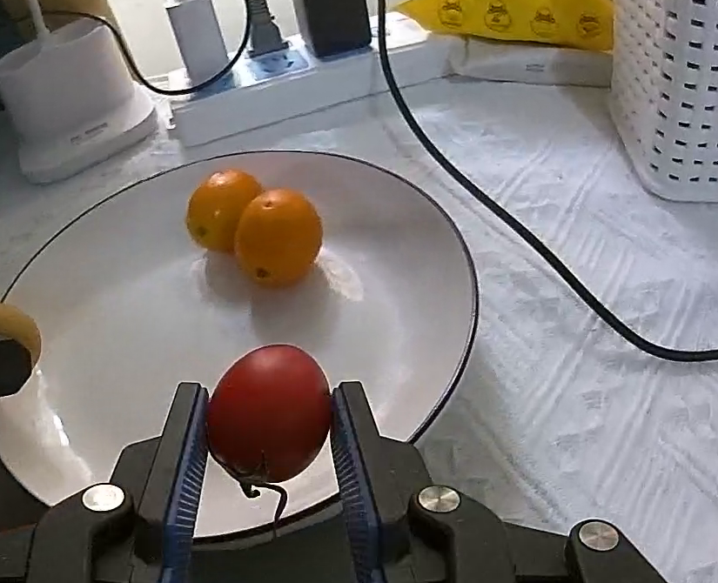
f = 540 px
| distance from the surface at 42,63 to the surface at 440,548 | 355 mm |
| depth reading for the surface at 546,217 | 223 mm |
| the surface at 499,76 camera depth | 304 mm |
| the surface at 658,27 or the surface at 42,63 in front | the surface at 658,27 |
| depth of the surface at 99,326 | 201 mm |
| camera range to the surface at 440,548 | 75 mm |
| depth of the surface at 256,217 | 193 mm |
